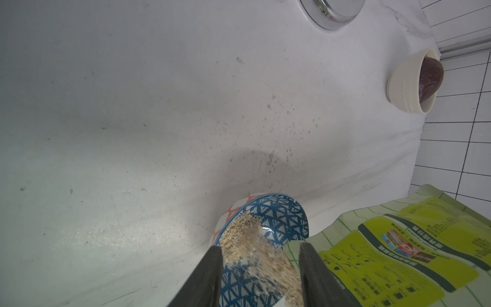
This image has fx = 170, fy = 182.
[INFO] forward reach from the gripper tips to the bowl at (280,212): 9.6 centimetres
[INFO] lateral correction for the bowl at (280,212): 3.3 centimetres right
